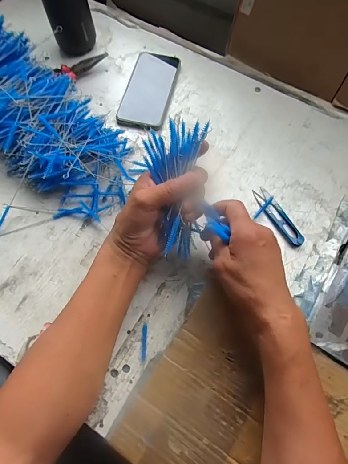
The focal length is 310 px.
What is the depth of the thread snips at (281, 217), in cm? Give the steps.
Edges: (252, 190), (299, 247)
True size parallel to the image plane ≈ 10.5 cm
Size in pixels = √((299 - 252)² + (247 - 190)²) = 74 px
Distance = focal length × true size / size in pixels = 310 × 10.5 / 74 = 44.0 cm
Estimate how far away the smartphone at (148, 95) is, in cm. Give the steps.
Edges: (160, 54), (138, 127)
True size parallel to the image plane ≈ 13.1 cm
Size in pixels = √((160 - 138)² + (127 - 54)²) = 76 px
Distance = focal length × true size / size in pixels = 310 × 13.1 / 76 = 53.4 cm
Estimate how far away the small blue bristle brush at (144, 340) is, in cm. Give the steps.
Edges: (144, 323), (143, 362)
True size parallel to the image plane ≈ 4.7 cm
Size in pixels = √((144 - 143)² + (362 - 323)²) = 39 px
Distance = focal length × true size / size in pixels = 310 × 4.7 / 39 = 37.4 cm
